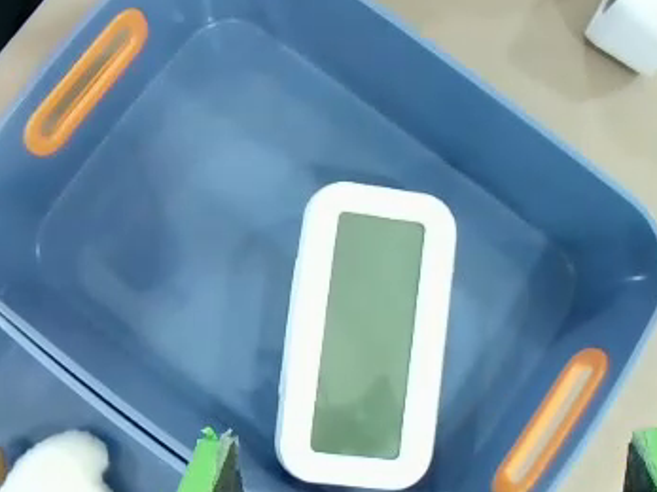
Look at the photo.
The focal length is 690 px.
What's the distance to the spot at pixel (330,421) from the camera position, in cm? approx. 28.7 cm
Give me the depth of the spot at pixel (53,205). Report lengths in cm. approx. 35.2 cm
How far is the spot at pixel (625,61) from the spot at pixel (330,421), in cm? approx. 26.0 cm
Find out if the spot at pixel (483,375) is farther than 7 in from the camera yep
